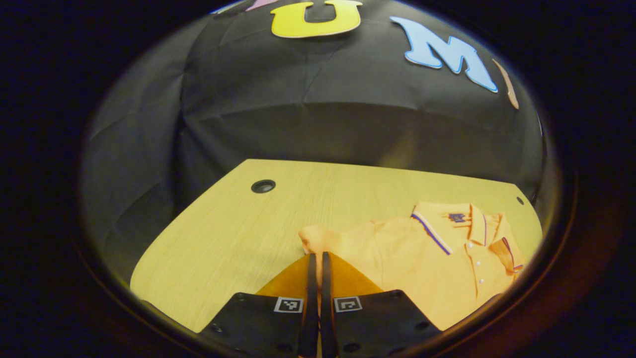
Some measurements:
| the spot at pixel x=260, y=149 observed depth | 546 mm |
| sensor-to-spot at pixel x=295, y=123 distance | 469 mm |
| the spot at pixel x=268, y=204 or the spot at pixel x=241, y=157 in front | the spot at pixel x=268, y=204 |
| the spot at pixel x=420, y=235 vs the spot at pixel x=229, y=276 nearer | the spot at pixel x=229, y=276 |
| estimated 3D distance, the spot at pixel x=373, y=145 to the spot at pixel x=295, y=123 | 258 mm |
